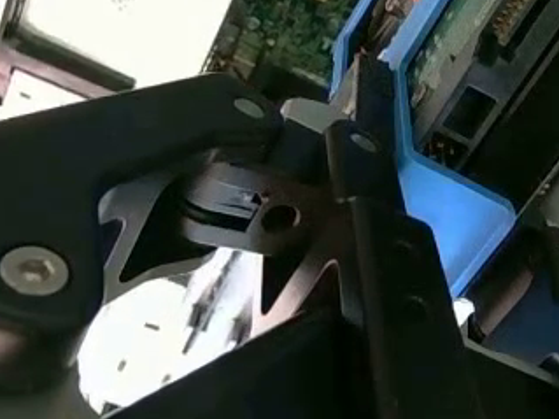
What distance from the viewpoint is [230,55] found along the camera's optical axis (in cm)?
45.0

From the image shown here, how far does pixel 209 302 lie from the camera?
0.574 m

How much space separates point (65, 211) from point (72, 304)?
0.043 ft

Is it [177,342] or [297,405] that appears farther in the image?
[177,342]

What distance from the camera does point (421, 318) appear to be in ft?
0.264

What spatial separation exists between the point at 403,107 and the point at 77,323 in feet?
0.283

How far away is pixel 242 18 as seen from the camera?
44.1cm

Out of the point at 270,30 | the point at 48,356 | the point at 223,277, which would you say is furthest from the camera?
the point at 223,277

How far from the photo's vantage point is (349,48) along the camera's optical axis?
0.215 metres

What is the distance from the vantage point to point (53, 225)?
0.255ft

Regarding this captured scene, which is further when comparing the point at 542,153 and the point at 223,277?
the point at 223,277

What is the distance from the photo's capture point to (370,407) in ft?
0.227

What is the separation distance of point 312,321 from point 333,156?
3.3cm

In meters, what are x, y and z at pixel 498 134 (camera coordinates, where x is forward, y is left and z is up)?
(0.125, -0.041, 0.014)

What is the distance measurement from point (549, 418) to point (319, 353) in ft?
0.101

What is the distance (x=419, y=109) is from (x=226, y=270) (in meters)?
0.432

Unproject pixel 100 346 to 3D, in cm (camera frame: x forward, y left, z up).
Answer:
(62.4, 15.0, -11.6)

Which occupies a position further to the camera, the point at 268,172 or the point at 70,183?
the point at 268,172

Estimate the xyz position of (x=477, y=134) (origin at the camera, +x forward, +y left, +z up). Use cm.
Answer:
(12.6, -3.7, 1.4)

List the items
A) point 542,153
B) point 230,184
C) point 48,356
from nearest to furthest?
point 48,356 → point 230,184 → point 542,153

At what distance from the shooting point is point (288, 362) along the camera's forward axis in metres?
0.077

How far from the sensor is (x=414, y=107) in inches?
5.49
